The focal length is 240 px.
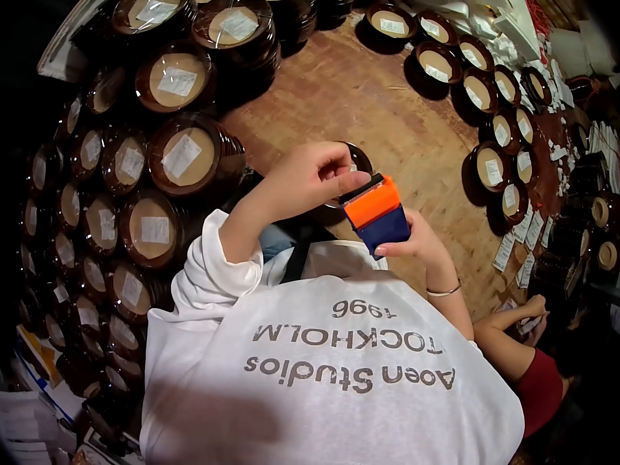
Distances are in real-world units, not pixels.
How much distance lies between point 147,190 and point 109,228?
0.580ft

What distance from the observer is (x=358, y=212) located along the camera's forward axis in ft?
0.781

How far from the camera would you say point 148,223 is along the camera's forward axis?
0.381 m

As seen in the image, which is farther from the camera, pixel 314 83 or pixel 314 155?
pixel 314 83

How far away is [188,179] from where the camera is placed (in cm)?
36.7

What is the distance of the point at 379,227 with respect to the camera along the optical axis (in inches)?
10.37

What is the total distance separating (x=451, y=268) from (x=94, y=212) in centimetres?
69.0

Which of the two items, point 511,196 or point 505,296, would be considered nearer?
point 511,196

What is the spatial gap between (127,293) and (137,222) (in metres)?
0.178

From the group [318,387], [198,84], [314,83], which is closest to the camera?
[318,387]

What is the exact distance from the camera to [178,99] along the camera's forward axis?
0.319 metres

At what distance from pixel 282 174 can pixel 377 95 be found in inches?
18.69

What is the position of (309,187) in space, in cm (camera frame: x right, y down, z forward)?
(0.0, -4.2, 22.1)

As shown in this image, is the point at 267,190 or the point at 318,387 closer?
the point at 318,387

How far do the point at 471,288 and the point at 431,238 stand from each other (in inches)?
20.96

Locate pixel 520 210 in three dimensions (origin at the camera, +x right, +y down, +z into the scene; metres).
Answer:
(0.647, -0.069, 0.510)

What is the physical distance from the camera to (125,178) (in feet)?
1.196

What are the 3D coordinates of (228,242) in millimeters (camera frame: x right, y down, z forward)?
(-88, 10, 246)

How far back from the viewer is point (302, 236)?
550mm

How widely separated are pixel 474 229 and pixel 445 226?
123 mm

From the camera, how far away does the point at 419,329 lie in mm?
230

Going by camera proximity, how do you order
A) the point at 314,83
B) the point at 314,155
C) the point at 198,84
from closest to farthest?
the point at 314,155, the point at 198,84, the point at 314,83

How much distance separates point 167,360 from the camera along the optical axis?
0.579ft
